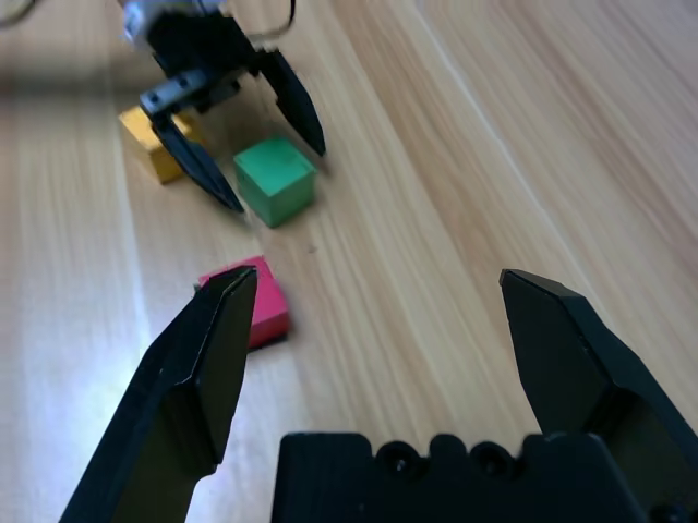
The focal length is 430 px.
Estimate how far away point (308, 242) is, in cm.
31.0
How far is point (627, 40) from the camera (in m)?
0.450
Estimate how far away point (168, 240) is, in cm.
30.1
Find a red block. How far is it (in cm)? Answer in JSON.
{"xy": [269, 316], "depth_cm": 25.0}
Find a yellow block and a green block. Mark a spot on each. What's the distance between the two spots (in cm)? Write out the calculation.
Yellow block: at (144, 144), depth ≈ 29.5 cm
Green block: at (275, 174), depth ≈ 29.2 cm
Difference in the image plane ≈ 9.3 cm
Depth difference = 29.5 − 29.2 = 0.3 cm
Total distance = √(difference in the image plane² + depth difference²) = √(9.3² + 0.3²) = 9.3 cm
